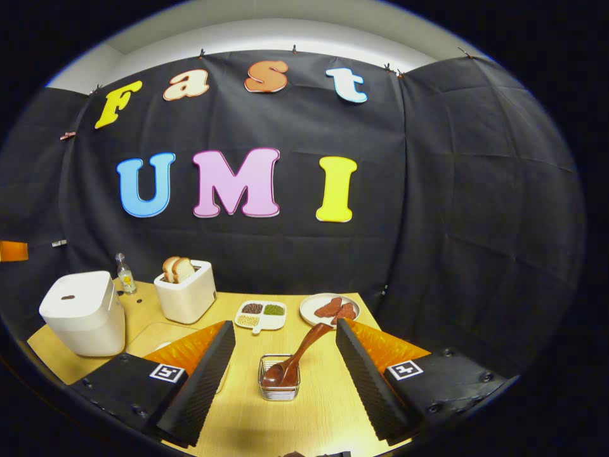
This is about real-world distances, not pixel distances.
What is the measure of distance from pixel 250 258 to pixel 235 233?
13.3 cm

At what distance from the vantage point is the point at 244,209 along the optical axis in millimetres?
769

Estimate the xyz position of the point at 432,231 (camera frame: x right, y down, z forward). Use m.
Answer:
(0.564, 0.010, 0.758)

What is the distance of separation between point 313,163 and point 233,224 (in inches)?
16.87

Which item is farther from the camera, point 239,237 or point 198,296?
point 239,237

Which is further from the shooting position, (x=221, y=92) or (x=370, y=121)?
(x=370, y=121)

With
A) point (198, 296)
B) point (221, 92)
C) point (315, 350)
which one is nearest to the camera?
point (315, 350)

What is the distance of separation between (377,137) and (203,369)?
1.036m

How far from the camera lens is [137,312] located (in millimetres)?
469

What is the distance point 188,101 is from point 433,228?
1269 mm

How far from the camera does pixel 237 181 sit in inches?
29.30

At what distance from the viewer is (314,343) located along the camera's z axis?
0.462 m

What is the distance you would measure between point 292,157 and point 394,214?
0.547m

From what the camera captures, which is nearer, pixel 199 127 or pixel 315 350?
pixel 315 350

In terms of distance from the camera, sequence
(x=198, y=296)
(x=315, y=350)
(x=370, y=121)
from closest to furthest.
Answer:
(x=315, y=350)
(x=198, y=296)
(x=370, y=121)

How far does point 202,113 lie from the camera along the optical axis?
26.15 inches

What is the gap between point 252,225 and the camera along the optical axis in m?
0.792

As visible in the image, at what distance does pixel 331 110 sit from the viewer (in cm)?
77.9

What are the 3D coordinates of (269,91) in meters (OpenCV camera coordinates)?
(-0.136, -0.713, 0.712)

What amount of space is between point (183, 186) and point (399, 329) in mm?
1251

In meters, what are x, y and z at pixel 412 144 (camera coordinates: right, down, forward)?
(0.558, -0.478, 0.837)

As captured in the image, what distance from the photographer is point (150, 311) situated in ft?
1.638

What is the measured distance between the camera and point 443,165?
693mm
